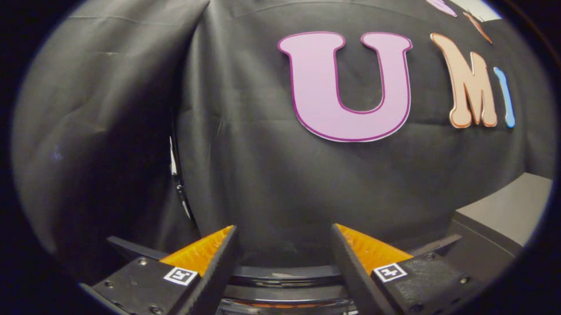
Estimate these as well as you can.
Measure the straight-line distance from the surface at (x=408, y=39) to the black cloth wall at (x=261, y=170).
(a) 51.1 centimeters (b) 88.0 centimeters
(a) 51.1 centimeters
What's the depth to the surface at (x=214, y=48)?
(a) 112.5 centimeters (b) 62.7 centimeters (c) 35.0 centimeters (d) 19.5 centimeters
(c) 35.0 centimeters
what is distance of the black cloth wall at (x=261, y=170) to the camera
(a) 157.3 centimeters (b) 80.8 centimeters (c) 41.5 centimeters
(c) 41.5 centimeters
How far does the camera sit from the surface at (x=408, y=39)?
(a) 54.9 centimeters (b) 111.1 centimeters (c) 224.7 centimeters (d) 27.2 centimeters
(d) 27.2 centimeters
please estimate depth for the surface at (x=341, y=20)
(a) 53.8 centimeters (b) 30.8 centimeters
(b) 30.8 centimeters
Tell me the distance from the camera to the surface at (x=333, y=186).
(a) 40.4 centimeters (b) 21.0 centimeters (c) 10.9 centimeters
(a) 40.4 centimeters
Quick one: depth of the surface at (x=202, y=157)?
(a) 72.4 centimeters (b) 20.9 centimeters (c) 47.9 centimeters (d) 31.7 centimeters
(d) 31.7 centimeters
What's the z-distance of the surface at (x=426, y=81) from the camera?
(a) 29.6 centimeters (b) 3.5 centimeters (c) 14.6 centimeters (d) 7.2 centimeters
(a) 29.6 centimeters
